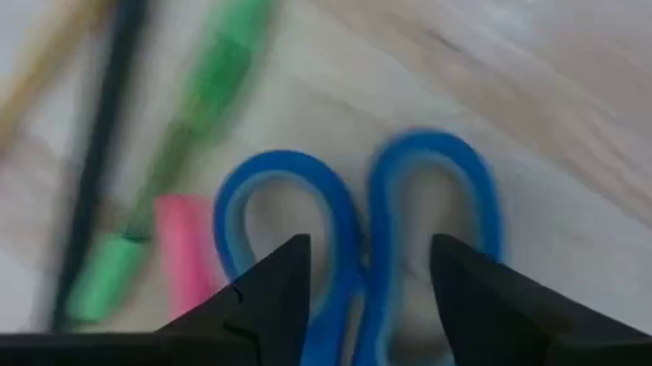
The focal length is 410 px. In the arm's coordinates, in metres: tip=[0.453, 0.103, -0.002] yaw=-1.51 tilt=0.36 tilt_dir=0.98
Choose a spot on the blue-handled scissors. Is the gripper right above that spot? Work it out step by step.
Blue-handled scissors: pixel (359, 267)
Where the gripper would land: (374, 249)
Offset right in the image ~ -0.004 m
Offset up in the image ~ -0.006 m
Image right, in the arm's axes = (cos(yaw), sin(yaw)) = (cos(-1.51), sin(-1.51)) = (0.061, -0.998)
Image up, in the arm's axes = (-sin(yaw), cos(yaw)) = (0.998, 0.061)
Move = offset right * image right + offset up * image up = -0.004 * (0.061, -0.998) + (-0.006) * (0.998, 0.061) = (-0.006, 0.004) m
Goal = tip + move = (0.453, 0.103) + (-0.006, 0.004) = (0.447, 0.107) m
Distance to move = sqrt((-0.006)**2 + 0.004**2) = 0.007 m
Lined up (within 0.02 m)? 0.007 < 0.02, so yes
